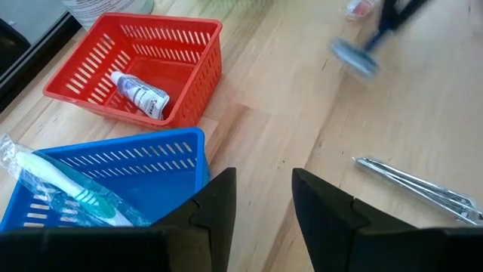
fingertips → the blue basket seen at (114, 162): 150 mm
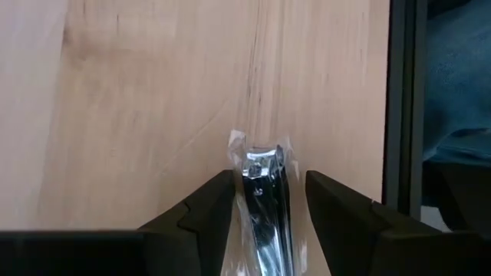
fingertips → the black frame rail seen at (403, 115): 67 mm
